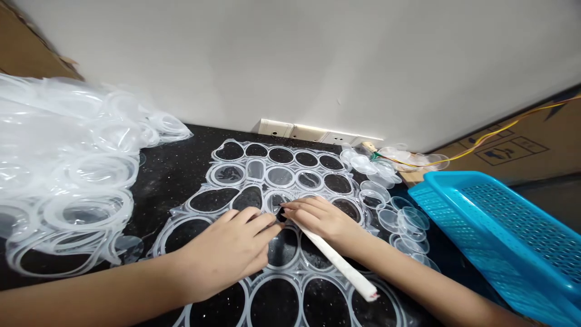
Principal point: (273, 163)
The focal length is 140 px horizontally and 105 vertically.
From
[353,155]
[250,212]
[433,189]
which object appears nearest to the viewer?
[250,212]

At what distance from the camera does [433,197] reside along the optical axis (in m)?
0.264

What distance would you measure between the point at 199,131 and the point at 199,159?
11.2cm

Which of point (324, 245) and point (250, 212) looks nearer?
point (324, 245)

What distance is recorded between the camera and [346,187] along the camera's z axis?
295 millimetres

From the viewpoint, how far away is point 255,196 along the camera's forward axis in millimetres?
243

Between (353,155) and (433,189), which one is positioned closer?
(433,189)

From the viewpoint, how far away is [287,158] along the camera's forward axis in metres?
0.321

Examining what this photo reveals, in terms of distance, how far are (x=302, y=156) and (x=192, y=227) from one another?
271 millimetres

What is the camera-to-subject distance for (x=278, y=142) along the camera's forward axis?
14.11 inches

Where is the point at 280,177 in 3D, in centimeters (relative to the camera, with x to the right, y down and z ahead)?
(1.3, 3.7, 28.0)

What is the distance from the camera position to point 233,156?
0.972 ft

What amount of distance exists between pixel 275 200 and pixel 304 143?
223 mm

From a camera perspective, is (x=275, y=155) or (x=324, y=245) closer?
(x=324, y=245)

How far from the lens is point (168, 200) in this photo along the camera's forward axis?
211 mm

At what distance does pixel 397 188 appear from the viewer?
0.330m

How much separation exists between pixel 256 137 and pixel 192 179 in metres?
0.194

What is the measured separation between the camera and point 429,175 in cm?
27.0

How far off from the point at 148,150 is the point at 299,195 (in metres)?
0.303

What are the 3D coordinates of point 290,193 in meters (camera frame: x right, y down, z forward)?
(0.030, 0.072, 0.259)

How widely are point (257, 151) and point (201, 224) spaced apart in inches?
8.01

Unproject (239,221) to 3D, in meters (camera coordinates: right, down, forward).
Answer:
(-0.042, 0.091, 0.171)

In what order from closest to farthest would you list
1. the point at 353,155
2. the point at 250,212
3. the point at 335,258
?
the point at 335,258 < the point at 250,212 < the point at 353,155
